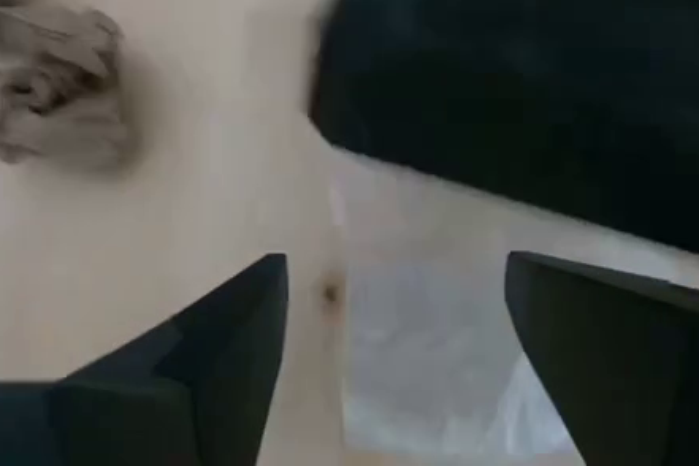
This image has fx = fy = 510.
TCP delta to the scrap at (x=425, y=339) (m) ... 0.015 to the right, 0.050 down and 0.042 forward
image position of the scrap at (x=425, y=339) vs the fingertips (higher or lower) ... lower
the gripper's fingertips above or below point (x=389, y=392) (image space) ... above
